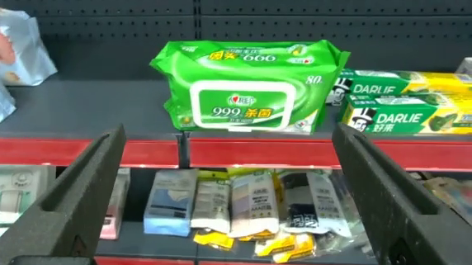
<question>Measure longest side of the green wipes pack at [249, 85].
1) 0.19 metres 2) 0.10 metres 3) 0.34 metres</question>
<answer>1) 0.19 metres</answer>
<question>Tell me how wide the green wipes pack at [249, 85] is.
1) 0.31 metres 2) 0.18 metres 3) 0.52 metres 4) 0.11 metres</question>
<answer>4) 0.11 metres</answer>
